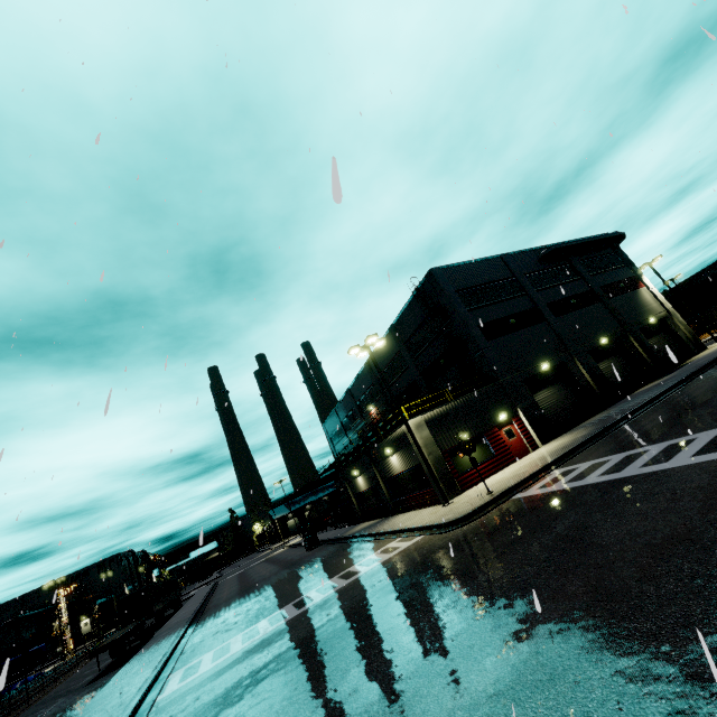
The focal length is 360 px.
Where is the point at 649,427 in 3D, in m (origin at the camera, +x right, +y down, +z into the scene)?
(12.04, 2.85, 14.84)

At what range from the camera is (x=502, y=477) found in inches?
736

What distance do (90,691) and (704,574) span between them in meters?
28.3

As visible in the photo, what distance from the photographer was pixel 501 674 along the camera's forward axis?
4.72m

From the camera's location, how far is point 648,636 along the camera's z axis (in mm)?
4148

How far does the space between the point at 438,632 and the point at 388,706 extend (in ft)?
5.78

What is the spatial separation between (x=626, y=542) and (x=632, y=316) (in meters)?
34.5

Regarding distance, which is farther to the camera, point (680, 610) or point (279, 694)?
point (279, 694)

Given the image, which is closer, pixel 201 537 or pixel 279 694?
pixel 201 537

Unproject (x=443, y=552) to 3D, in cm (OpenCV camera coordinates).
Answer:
(274, 629, 1159)

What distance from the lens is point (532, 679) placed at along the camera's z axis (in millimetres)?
4371

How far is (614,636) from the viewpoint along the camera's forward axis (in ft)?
14.4

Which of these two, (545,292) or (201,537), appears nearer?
(201,537)

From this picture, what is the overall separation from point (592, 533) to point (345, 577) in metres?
10.8

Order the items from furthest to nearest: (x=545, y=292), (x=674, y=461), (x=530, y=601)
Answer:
(x=545, y=292) > (x=674, y=461) > (x=530, y=601)

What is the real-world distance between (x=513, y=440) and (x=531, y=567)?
17013 mm

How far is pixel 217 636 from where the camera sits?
15922 millimetres

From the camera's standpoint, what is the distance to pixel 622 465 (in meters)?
11.4

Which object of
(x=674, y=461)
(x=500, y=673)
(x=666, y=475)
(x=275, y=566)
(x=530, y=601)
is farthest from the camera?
(x=275, y=566)

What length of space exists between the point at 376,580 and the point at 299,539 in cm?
5161

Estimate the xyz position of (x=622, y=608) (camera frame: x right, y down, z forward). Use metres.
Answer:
(3.55, 3.37, 4.83)

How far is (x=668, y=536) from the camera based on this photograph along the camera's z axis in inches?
238

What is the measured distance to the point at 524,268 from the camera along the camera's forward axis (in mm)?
31844
